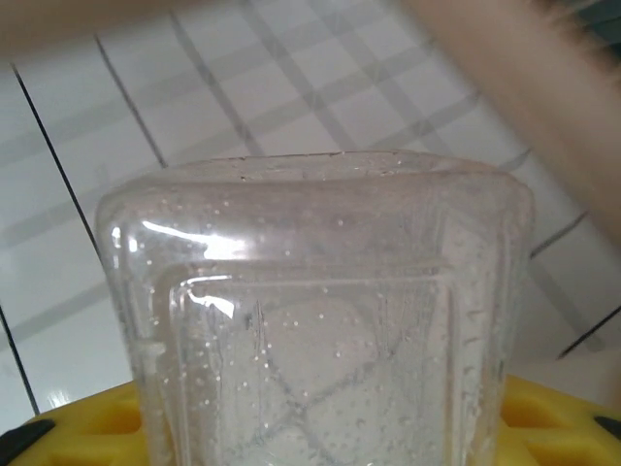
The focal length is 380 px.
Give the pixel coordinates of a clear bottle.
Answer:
(320, 320)

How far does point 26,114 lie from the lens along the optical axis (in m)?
0.434

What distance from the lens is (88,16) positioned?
490 millimetres

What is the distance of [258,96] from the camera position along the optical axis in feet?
1.546

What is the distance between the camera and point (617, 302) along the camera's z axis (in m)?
0.422

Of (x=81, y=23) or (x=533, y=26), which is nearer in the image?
(x=533, y=26)

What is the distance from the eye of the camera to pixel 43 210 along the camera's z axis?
1.306 ft

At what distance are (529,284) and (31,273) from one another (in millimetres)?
519

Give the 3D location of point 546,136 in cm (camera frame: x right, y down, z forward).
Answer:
(30.5, -13.0, 49.0)

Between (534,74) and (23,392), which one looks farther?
(534,74)

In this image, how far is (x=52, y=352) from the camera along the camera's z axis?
35.3 centimetres

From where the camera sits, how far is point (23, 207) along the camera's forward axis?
1.302 feet

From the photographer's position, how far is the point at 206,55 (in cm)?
48.5

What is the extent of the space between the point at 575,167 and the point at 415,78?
0.760 feet

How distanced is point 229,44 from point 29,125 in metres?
0.255

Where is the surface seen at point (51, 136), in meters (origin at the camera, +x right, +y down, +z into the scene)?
(-0.291, -0.113, 0.427)

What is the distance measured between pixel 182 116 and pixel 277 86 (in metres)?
0.121

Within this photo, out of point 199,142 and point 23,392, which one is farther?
point 199,142
